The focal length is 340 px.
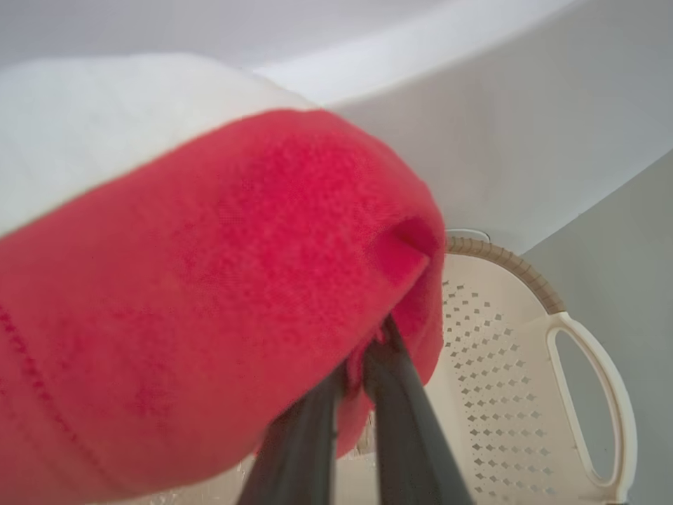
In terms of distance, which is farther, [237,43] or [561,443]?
[561,443]

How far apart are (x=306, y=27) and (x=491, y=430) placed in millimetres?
276

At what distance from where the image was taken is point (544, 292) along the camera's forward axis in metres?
0.21

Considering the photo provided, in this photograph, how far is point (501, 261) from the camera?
0.738 feet

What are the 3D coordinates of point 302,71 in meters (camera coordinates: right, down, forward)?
(-0.013, -0.072, 0.140)

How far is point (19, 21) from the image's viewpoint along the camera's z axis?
0.12 metres

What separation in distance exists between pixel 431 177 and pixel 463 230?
3.81 inches

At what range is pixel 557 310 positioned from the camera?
0.21 metres

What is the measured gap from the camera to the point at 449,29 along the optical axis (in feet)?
0.41

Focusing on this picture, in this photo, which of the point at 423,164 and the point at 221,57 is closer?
the point at 221,57

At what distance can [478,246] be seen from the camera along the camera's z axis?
233 mm

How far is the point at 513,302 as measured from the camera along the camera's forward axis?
228mm

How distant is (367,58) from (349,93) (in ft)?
0.05

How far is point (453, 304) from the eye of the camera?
275 mm

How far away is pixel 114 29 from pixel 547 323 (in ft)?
0.86

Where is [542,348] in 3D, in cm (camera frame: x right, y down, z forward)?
(13.6, 6.3, 21.3)

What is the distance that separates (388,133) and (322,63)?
0.153 feet

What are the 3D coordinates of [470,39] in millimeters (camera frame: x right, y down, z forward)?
(50, -80, 128)

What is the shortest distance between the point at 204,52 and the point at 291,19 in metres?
0.04

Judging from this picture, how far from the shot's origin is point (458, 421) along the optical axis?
0.28 m
